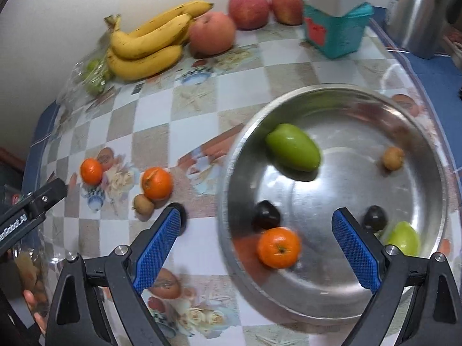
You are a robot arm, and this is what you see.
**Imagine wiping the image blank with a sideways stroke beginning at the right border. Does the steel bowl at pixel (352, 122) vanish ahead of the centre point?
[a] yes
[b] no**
a

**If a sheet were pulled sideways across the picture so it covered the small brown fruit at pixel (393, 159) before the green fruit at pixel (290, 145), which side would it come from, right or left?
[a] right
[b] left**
a

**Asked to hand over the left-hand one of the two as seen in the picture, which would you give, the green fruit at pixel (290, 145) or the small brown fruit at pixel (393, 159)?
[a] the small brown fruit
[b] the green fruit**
b

